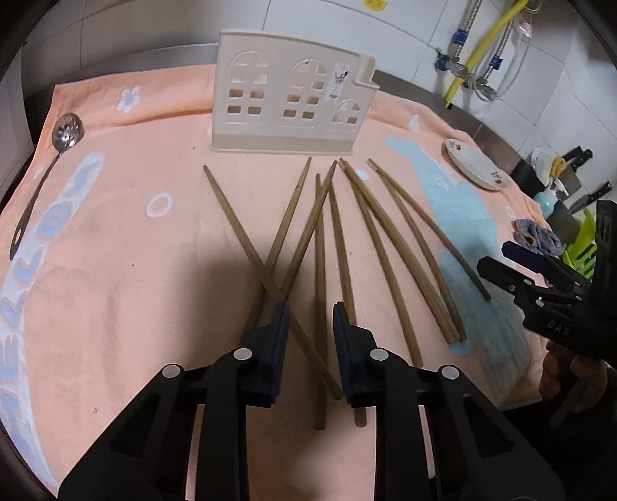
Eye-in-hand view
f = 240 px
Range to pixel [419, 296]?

191 mm

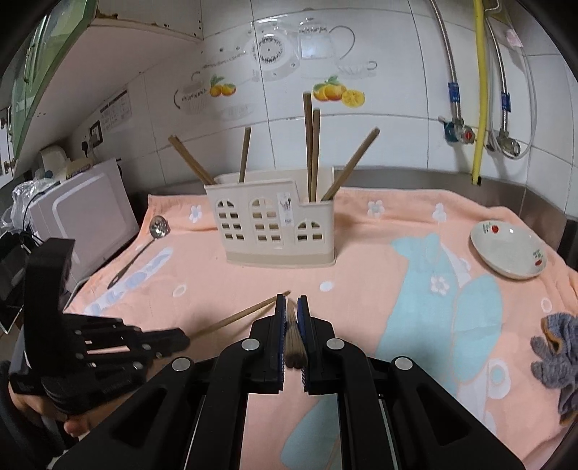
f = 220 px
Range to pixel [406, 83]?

296 mm

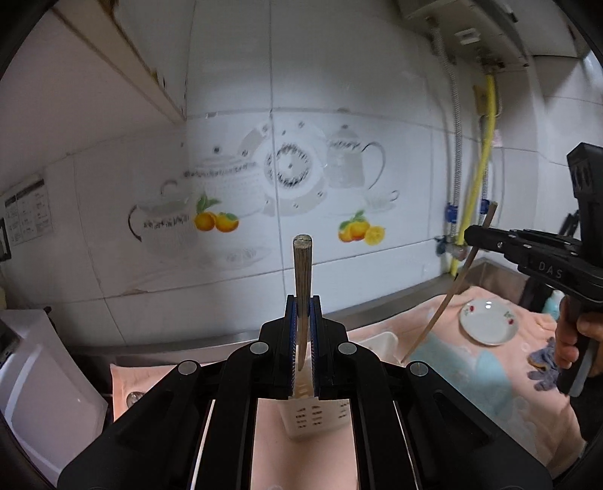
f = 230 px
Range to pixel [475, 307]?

502 mm

